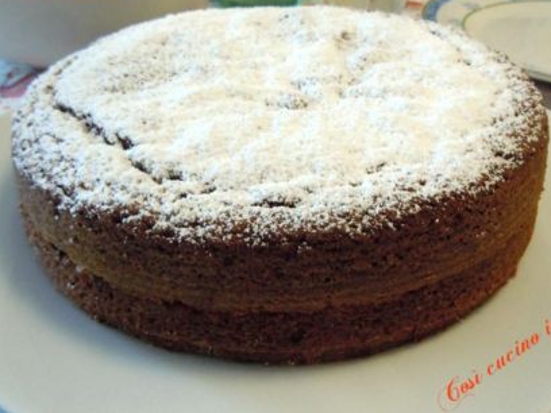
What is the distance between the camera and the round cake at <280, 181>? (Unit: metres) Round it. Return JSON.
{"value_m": 0.46}

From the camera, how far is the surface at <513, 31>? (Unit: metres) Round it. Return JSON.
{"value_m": 0.72}

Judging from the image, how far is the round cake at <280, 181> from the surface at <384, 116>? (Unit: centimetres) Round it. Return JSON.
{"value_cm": 7}

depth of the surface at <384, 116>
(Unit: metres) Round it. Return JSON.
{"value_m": 0.50}

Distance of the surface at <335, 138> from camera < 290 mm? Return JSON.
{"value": false}

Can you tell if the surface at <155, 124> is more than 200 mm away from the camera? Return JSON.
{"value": true}

